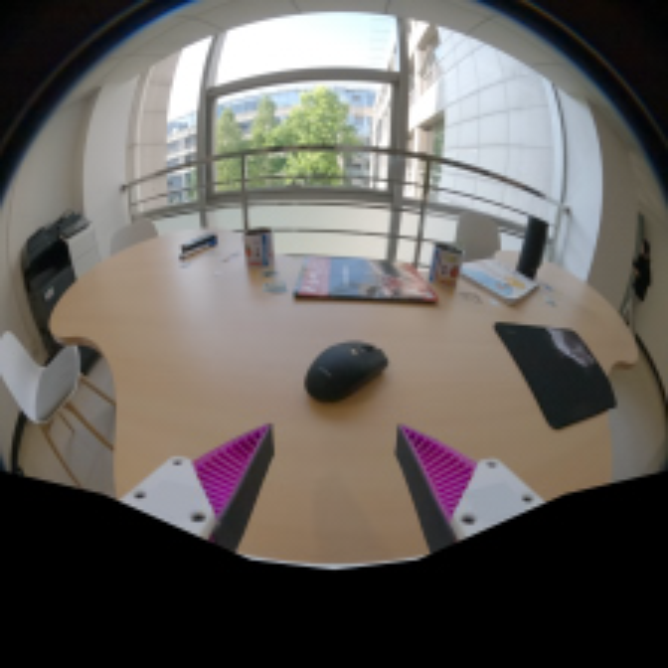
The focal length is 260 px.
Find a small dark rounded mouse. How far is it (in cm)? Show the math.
Location: (338, 371)
Opposite edges: (329, 351), (356, 386)
Size in the image = √((356 − 329)² + (386 − 351)²) = 44 px
True size ≈ 5.2 cm
Depth = focal length × true size ÷ size in the image = 260 × 5.2 ÷ 44 = 30.7 cm
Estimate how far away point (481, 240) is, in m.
1.280
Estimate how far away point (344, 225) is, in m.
1.791
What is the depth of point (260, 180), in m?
1.635
